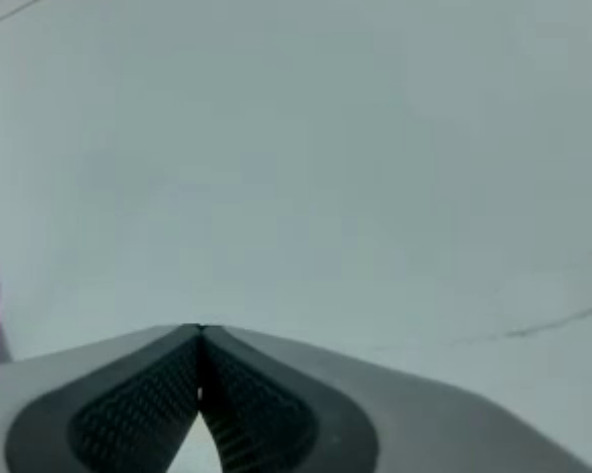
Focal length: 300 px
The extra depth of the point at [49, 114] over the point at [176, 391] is 18.9 in.
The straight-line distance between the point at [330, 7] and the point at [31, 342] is 40.8 in.
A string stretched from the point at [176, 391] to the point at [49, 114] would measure 33.0 in.
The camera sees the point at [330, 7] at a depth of 22.5 in.
